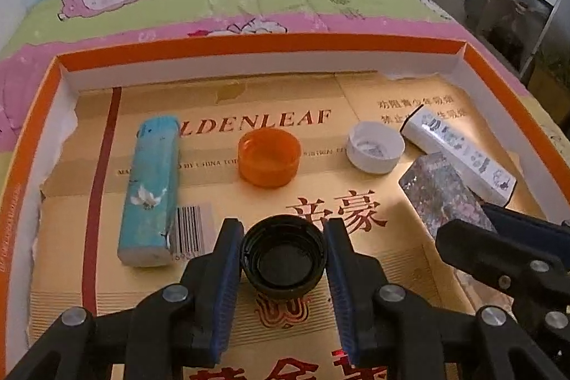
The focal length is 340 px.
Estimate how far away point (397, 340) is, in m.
0.064
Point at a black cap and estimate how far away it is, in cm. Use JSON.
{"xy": [284, 249], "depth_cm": 12.4}
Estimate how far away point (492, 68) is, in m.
0.217
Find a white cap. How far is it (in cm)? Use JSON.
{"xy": [376, 146], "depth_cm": 17.4}
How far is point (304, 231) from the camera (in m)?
0.123
